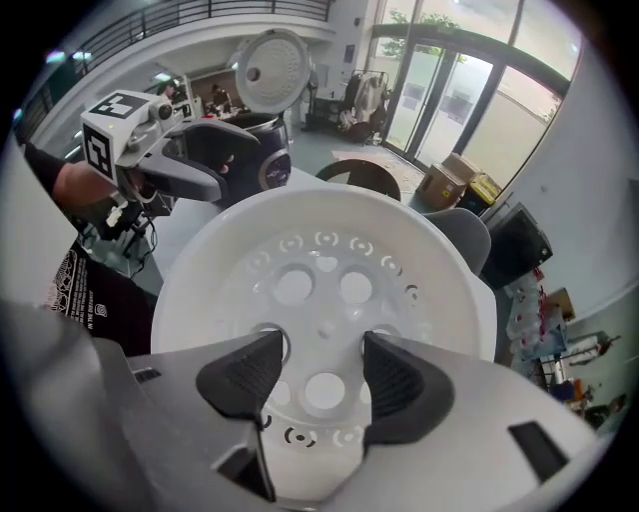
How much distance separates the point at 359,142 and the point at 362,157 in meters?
0.951

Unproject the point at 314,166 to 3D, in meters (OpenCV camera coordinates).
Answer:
(-0.125, -1.567, 2.338)

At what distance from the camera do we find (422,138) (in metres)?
2.316

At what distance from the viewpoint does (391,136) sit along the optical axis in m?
2.864

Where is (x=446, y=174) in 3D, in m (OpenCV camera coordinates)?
(1.804, -1.217, 1.646)

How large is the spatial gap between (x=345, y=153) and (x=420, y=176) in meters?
1.586

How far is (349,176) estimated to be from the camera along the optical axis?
3.136 ft

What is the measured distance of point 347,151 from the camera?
9.051ft

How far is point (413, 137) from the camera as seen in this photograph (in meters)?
2.449

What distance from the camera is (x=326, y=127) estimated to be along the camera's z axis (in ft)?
12.380

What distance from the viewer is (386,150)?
304.8 centimetres

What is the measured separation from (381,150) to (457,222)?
11.343 feet

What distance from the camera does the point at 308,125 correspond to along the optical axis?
3.840 metres

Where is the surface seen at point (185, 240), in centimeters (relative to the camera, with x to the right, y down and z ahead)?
(-38.8, -5.3, 34.5)

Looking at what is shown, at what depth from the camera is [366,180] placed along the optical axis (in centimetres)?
91.3
